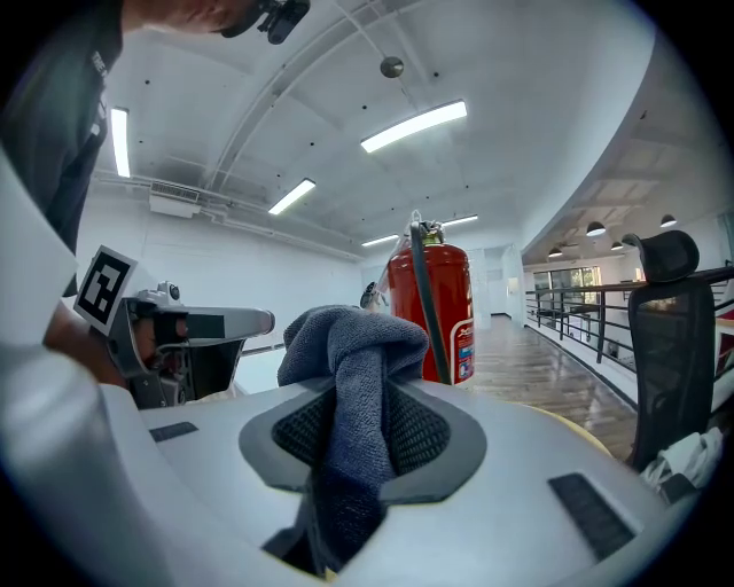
The image puts point (458,231) at a depth of 4.82 metres.
Point (218,251) lies at roughly 3.07 metres from the camera.
The actual distance between point (458,231) and point (365,220) is close to 2.99 metres.
From where the picture was taken, point (504,178) is about 3.06 metres away.
Of point (452,175) and point (462,153), the one with the larger depth is point (452,175).
Of point (365,220) and point (350,173), the one farther from the camera is point (365,220).
